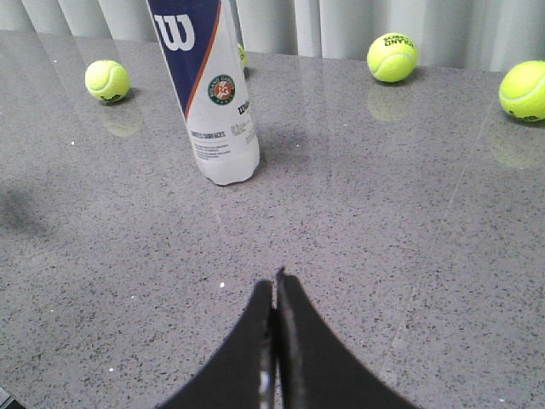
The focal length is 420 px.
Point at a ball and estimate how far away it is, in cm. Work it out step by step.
Location: (392, 54)
Endpoints: (367, 57), (417, 57)
Size in the image = 417 − 367 = 50 px
Physical size ≈ 6.8 cm
Depth = focal length × physical size ÷ size in the image = 420 × 6.8 ÷ 50 = 57.1 cm
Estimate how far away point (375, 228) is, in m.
0.39
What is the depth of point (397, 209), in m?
0.41
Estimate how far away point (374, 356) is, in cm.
29.5
